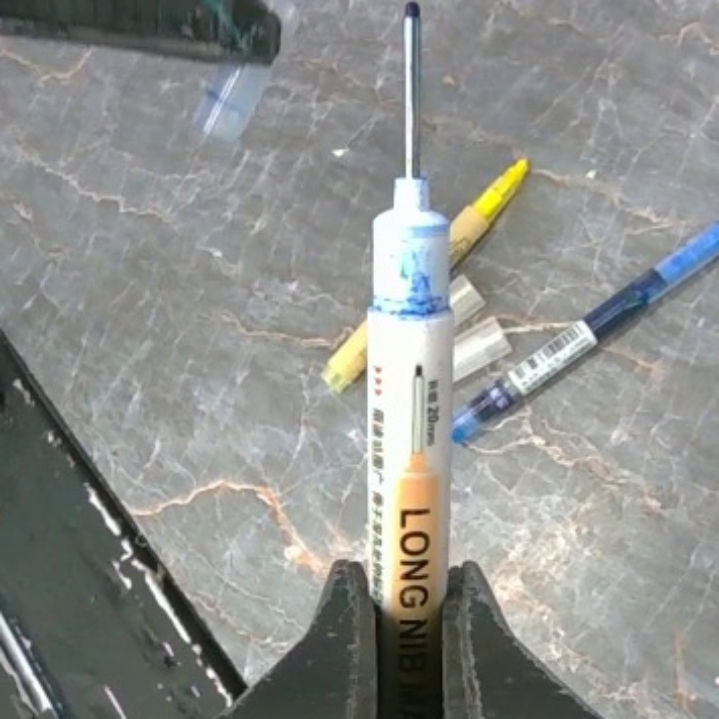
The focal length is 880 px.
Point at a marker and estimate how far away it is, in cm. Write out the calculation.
Position in the image: (406, 419)
Edges: (368, 437), (451, 437)
Apparent span = 451 − 368 = 83 px
Physical span ≈ 1.1 cm
Depth = focal length × physical span / apparent span = 880 × 1.1 / 83 = 11.7 cm
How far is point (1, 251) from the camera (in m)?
0.410
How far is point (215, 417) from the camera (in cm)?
33.9
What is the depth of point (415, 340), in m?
0.106
